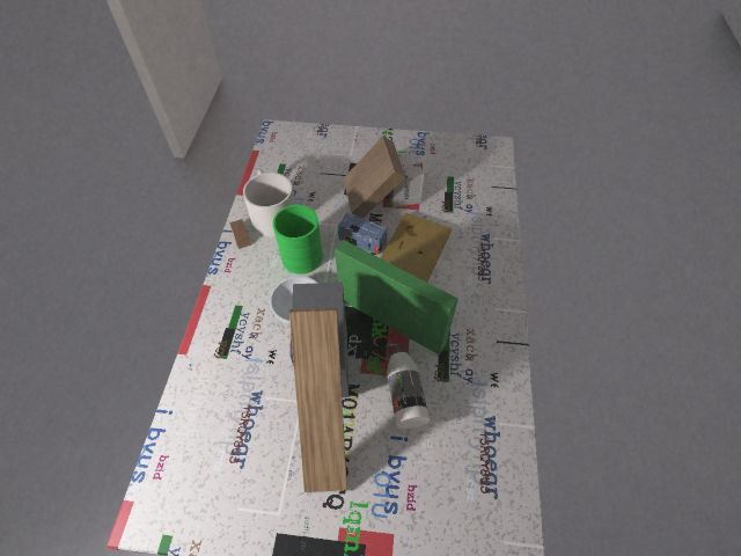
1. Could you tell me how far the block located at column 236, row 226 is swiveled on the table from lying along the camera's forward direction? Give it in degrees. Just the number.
23
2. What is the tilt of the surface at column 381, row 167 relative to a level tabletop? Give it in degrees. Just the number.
49
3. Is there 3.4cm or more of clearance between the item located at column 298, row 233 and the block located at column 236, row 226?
Yes
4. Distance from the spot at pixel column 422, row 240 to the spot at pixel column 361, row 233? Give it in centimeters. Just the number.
10.7
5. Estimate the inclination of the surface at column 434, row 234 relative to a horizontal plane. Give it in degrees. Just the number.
0
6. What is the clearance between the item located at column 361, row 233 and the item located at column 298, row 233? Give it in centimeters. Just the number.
3.7
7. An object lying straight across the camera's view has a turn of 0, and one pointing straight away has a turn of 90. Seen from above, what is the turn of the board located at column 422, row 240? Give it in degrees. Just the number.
66
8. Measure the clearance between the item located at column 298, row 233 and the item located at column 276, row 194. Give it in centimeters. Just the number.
2.7
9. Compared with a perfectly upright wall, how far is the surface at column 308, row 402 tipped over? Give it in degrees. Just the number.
39
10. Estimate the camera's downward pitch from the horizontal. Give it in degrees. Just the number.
55
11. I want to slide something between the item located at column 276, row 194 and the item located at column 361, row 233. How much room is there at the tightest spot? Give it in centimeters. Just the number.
8.7
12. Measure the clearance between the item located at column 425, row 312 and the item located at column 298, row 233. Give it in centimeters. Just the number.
6.8
